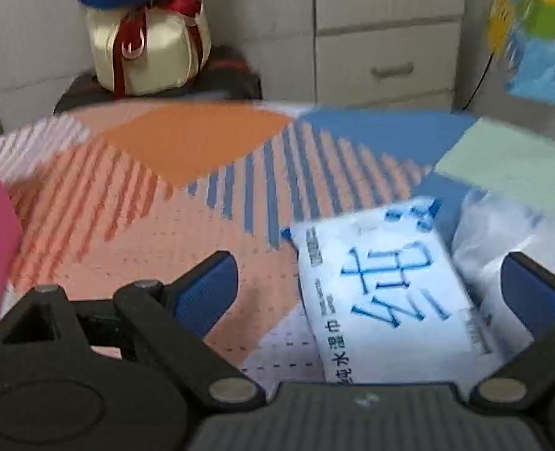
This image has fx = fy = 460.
Measure how far the wet-wipe pack at column 391, row 300 and the patterned bedspread at column 188, row 190 are from each other.
A: 29.7 cm
B: 15.8 cm
B
how much further back is pixel column 387, row 129 compared to the patterned bedspread at column 188, row 190
A: 4.3 cm
B: 2.4 cm
A
camera-to-wet-wipe pack at column 391, row 300 minus camera-to-pixel column 518, row 373?
A: 11.7 cm
B: 6.8 cm
C: 20.0 cm
D: 4.0 cm
A
